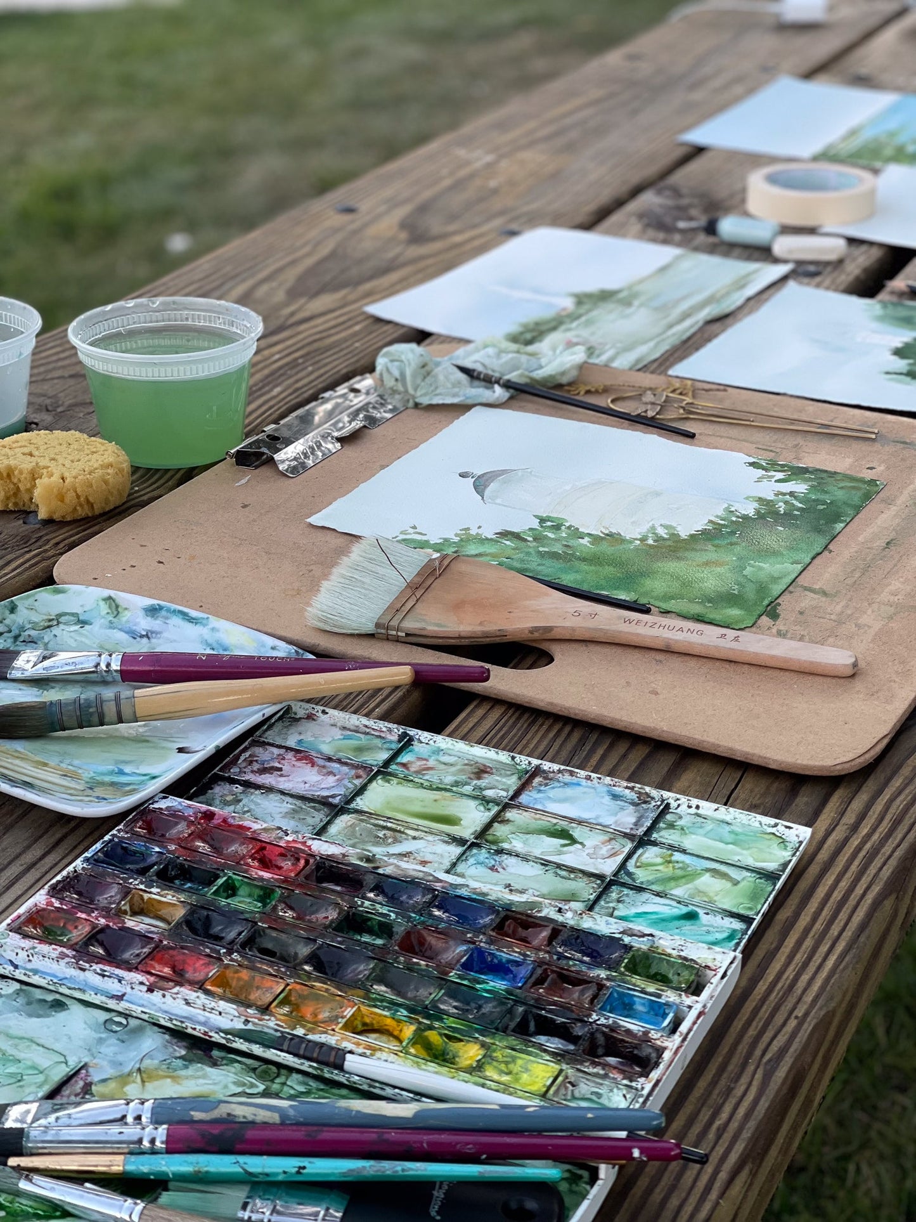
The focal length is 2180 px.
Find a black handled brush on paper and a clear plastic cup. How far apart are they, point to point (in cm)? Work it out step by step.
Black handled brush on paper: at (572, 401), depth ≈ 121.5 cm
Clear plastic cup: at (170, 375), depth ≈ 111.6 cm
Gap across the image ≈ 21.1 cm
Depth gap = 121.5 − 111.6 = 9.9 cm
Distance = √(gap across the image² + depth gap²) = √(21.1² + 9.9²) = 23.3 cm
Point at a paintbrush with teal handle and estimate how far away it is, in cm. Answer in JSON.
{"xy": [272, 1169], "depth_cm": 71.9}
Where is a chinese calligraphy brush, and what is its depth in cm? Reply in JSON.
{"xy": [516, 612], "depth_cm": 97.6}
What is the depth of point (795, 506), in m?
1.09
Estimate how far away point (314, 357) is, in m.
1.32
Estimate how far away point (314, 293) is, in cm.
142.9
